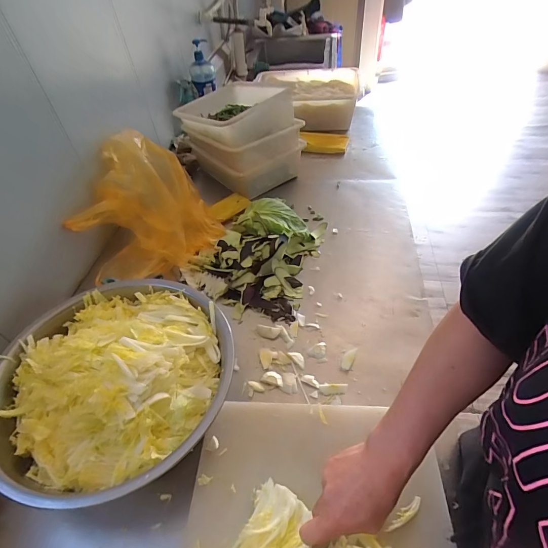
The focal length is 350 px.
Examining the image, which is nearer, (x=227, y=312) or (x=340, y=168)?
(x=227, y=312)

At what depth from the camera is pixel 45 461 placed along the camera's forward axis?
474mm

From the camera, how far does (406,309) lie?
0.701 m

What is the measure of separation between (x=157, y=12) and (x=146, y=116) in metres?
0.287

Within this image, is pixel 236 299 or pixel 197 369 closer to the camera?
pixel 197 369

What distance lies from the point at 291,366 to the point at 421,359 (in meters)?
0.292

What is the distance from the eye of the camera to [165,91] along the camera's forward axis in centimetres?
116.1

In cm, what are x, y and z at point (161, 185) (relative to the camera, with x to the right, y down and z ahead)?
(-26.8, -21.0, 82.6)

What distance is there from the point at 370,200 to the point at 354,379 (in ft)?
1.783

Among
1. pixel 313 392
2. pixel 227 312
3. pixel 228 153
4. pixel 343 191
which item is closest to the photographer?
pixel 313 392

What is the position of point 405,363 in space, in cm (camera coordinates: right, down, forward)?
(23.7, 16.2, 62.7)

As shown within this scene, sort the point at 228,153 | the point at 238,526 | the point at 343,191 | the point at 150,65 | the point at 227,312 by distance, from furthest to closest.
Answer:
the point at 150,65 → the point at 343,191 → the point at 228,153 → the point at 227,312 → the point at 238,526

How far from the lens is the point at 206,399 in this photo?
0.538m

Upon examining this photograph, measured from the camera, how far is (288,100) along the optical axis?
908 mm

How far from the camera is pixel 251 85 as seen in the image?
98.9 centimetres

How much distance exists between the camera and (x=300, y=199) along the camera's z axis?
0.972m

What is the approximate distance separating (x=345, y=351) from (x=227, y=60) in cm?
145.9

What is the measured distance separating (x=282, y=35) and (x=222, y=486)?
1.872 metres

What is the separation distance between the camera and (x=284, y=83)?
4.276ft

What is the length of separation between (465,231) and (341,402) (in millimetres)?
1726

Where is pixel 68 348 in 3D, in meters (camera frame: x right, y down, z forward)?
(-0.304, 0.110, 0.515)

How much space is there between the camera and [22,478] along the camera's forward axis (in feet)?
1.479

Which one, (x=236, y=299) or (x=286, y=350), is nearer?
(x=286, y=350)
